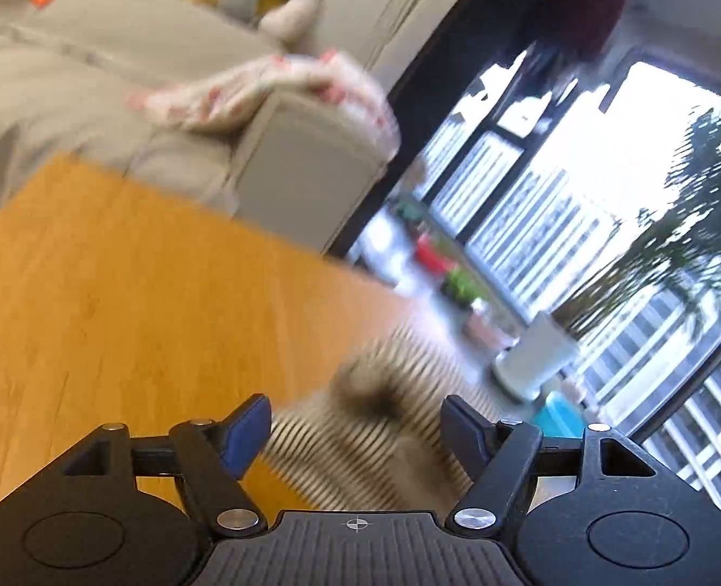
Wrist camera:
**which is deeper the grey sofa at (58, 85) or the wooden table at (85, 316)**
the grey sofa

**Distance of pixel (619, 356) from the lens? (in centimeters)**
191.1 cm

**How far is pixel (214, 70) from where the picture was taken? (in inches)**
40.6 in

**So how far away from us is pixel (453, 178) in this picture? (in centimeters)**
349.2 cm

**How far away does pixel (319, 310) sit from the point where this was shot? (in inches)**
16.0 in

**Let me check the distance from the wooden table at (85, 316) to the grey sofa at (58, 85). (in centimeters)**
74.6 cm

